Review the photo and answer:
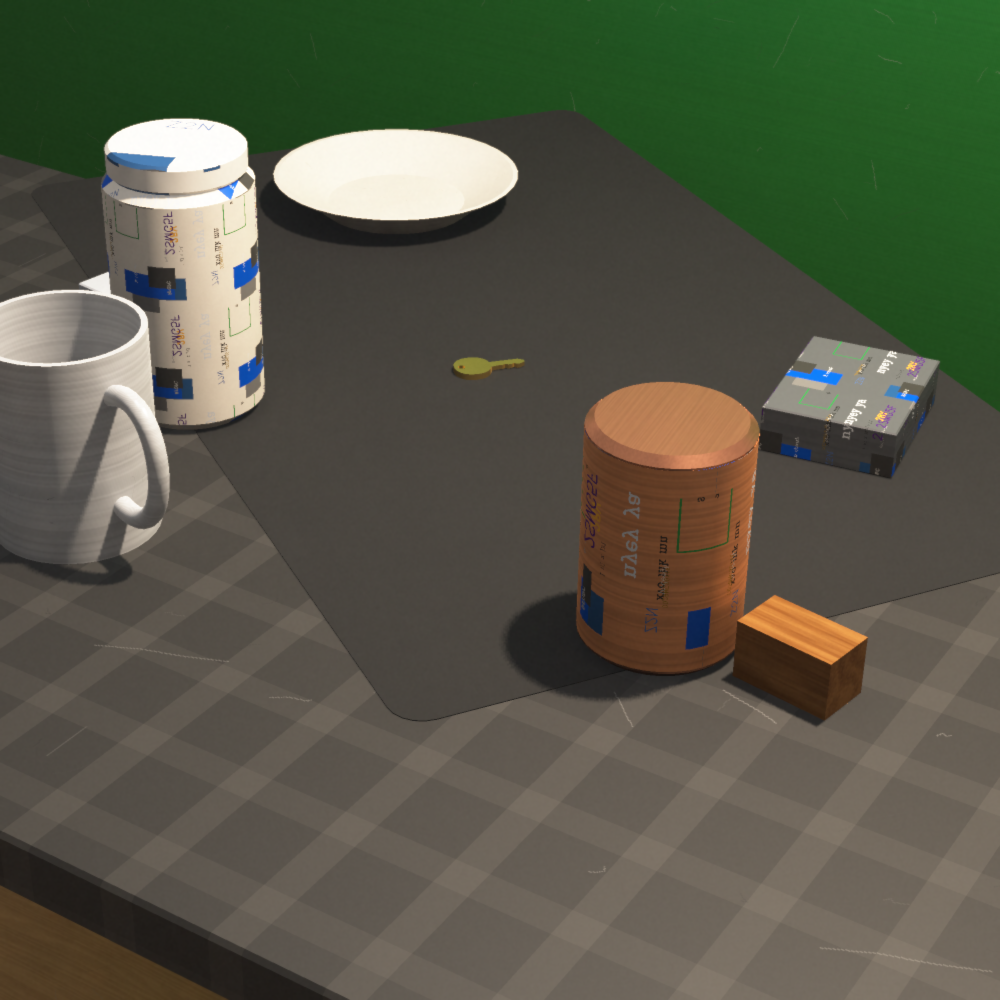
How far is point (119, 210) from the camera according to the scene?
1.035m

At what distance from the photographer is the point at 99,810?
823 millimetres

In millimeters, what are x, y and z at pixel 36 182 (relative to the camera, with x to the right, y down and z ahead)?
(-309, -212, 1387)

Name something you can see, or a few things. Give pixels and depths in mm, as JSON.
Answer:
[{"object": "plate", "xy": [395, 179], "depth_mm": 1390}, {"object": "mug", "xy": [78, 428], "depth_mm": 945}]

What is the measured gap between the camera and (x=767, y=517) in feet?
3.362

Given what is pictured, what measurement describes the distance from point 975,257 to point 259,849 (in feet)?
2.711

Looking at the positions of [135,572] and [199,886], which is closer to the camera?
[199,886]

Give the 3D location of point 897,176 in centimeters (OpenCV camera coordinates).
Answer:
(27.7, -22.6, 145.2)

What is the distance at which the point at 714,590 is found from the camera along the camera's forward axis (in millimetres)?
886

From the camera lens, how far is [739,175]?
4.988ft

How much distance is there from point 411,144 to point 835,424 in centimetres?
46.7

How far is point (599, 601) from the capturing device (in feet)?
2.949

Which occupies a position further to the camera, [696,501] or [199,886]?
[696,501]

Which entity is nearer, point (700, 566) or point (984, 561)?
point (700, 566)

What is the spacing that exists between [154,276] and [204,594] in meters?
0.181

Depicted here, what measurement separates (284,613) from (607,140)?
631 mm

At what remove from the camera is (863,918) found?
0.775 meters

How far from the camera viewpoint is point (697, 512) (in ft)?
2.827
